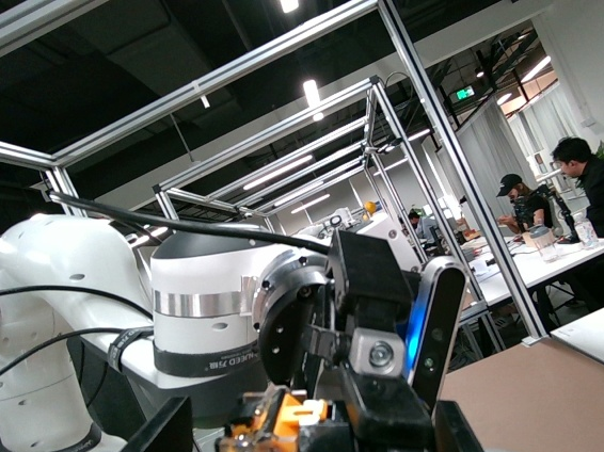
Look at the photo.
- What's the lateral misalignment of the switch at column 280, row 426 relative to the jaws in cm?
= left 1.1
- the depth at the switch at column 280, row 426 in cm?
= 13.8
